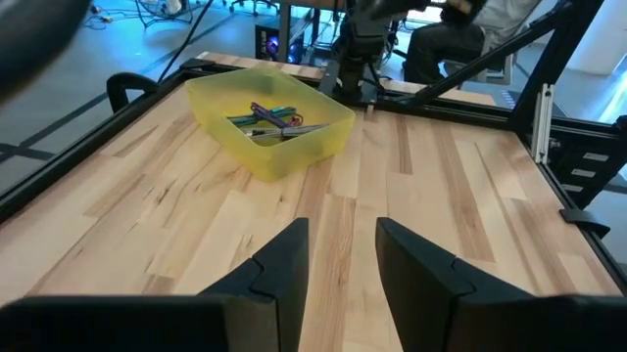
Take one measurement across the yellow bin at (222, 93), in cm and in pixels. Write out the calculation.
Actual size ~ 27.9 cm
Opposite edges: (191, 80), (327, 157)
Size in pixels = sqrt((327 - 191)**2 + (157 - 80)**2) = 156 px
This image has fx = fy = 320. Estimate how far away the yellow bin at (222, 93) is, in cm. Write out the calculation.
Distance from the camera = focal length * actual size / size in pixels = 320 * 27.9 / 156 = 57.2 cm
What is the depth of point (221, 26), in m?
3.86
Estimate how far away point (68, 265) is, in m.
0.34
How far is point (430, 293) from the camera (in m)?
0.07
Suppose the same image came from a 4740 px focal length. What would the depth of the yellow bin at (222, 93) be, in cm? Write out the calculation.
Distance from the camera = focal length * actual size / size in pixels = 4740 * 27.9 / 156 = 847.7 cm
